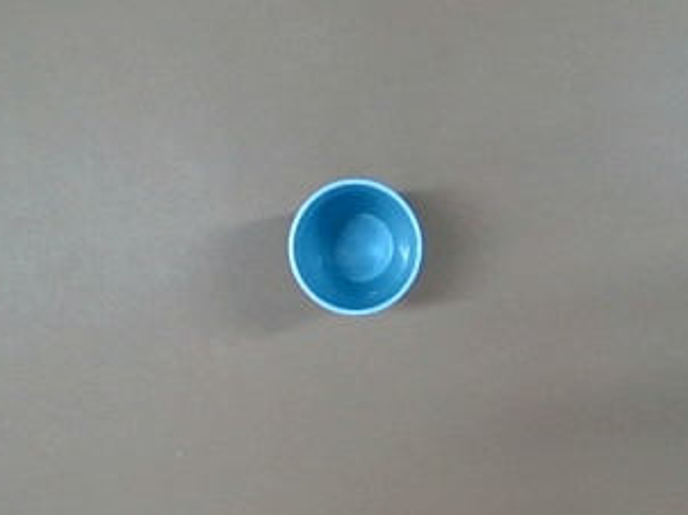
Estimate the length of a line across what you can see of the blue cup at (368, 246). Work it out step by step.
Real size ≈ 8.5 cm
Edge pixels: (290, 246), (422, 246)
Size in pixels = 422 − 290 = 132 px
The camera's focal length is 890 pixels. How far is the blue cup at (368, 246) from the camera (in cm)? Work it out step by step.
Distance = focal length × real size ÷ size in pixels = 890 × 8.5 ÷ 132 = 57.3 cm
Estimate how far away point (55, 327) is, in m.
0.621
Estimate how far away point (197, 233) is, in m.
0.615
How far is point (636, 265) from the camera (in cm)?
62.0
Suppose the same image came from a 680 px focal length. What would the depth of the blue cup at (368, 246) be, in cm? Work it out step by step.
Distance = focal length × real size ÷ size in pixels = 680 × 8.5 ÷ 132 = 43.8 cm
